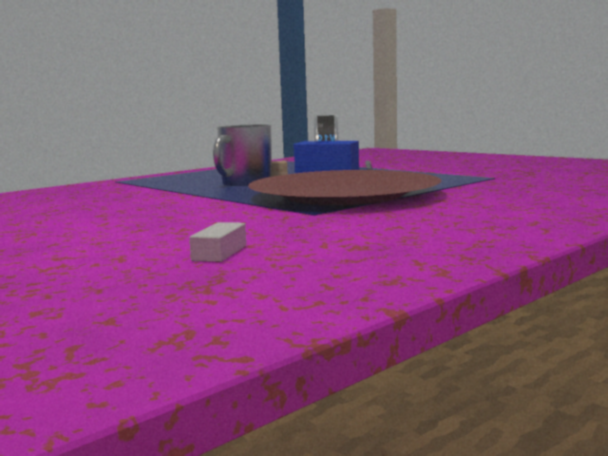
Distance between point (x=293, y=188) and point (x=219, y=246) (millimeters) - 324 mm
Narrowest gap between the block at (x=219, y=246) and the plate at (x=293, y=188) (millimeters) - 143 mm
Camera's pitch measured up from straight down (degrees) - 78°
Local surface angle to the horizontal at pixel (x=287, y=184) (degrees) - 17°
